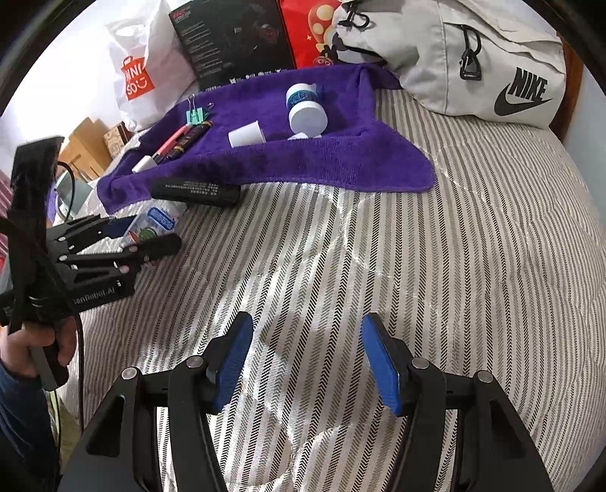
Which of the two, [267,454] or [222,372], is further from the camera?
[267,454]

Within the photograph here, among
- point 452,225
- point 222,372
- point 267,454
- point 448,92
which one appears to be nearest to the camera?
point 222,372

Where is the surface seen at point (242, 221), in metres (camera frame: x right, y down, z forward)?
(-0.052, -0.028, 0.177)

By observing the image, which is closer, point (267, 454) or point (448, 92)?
point (267, 454)

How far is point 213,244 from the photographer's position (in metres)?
0.172

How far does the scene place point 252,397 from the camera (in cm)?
11.3

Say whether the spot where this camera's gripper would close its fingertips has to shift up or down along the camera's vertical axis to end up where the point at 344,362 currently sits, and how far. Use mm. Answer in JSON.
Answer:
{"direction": "down", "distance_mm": 20}

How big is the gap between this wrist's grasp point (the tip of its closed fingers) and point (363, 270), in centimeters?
4.4

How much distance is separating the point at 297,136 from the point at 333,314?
145 millimetres

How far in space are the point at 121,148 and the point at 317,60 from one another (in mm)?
799

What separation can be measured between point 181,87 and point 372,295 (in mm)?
525

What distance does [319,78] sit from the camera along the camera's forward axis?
0.828 feet

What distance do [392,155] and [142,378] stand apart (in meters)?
0.191

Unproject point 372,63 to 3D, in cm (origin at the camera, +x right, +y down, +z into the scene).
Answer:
(8.5, -25.3, 21.7)

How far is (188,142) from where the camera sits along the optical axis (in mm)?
252

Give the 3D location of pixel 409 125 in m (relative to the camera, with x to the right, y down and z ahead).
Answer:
(0.108, -0.140, 0.202)

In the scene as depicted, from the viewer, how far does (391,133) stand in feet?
0.475

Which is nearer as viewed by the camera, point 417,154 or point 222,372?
point 222,372

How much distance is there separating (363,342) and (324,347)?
2.3 centimetres

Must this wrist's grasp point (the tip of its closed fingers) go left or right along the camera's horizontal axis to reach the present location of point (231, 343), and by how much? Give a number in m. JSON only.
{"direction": "left", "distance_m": 0.032}

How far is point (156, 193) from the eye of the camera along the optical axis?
162 millimetres

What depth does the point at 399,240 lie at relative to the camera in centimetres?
14.3

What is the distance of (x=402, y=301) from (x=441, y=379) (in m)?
0.065

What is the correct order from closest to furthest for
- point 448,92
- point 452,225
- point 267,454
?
point 267,454 < point 452,225 < point 448,92

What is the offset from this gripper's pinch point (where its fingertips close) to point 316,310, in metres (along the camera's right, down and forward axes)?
(0.004, -0.006, 0.003)

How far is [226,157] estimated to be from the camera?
0.171 m

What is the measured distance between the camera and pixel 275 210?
175 mm
